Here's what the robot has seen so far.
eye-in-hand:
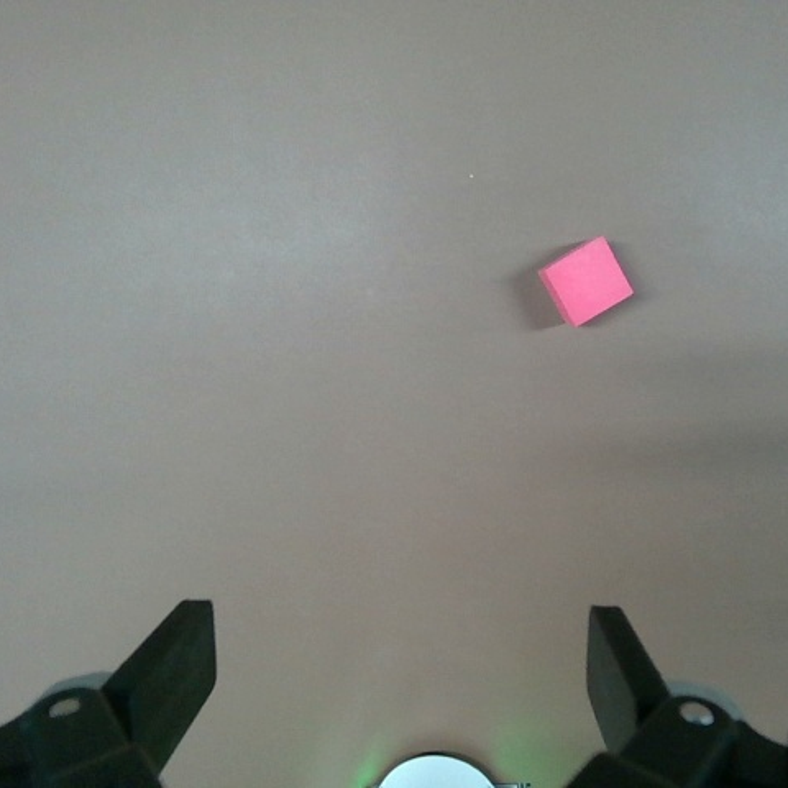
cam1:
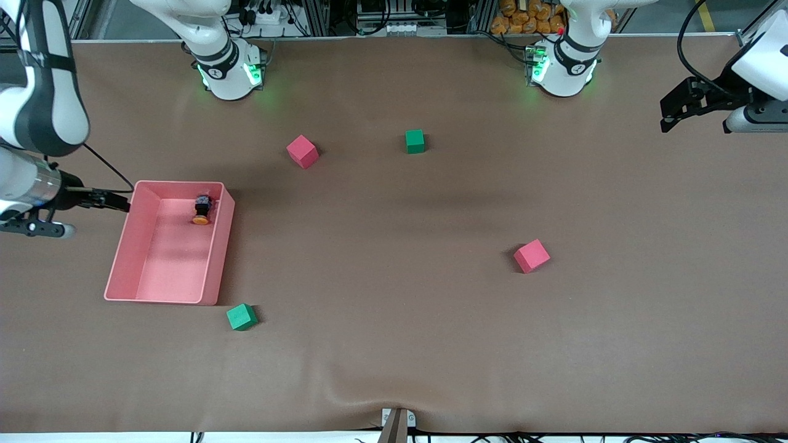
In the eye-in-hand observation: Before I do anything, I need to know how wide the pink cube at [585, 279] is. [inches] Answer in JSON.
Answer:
{"answer_in": 2.6}
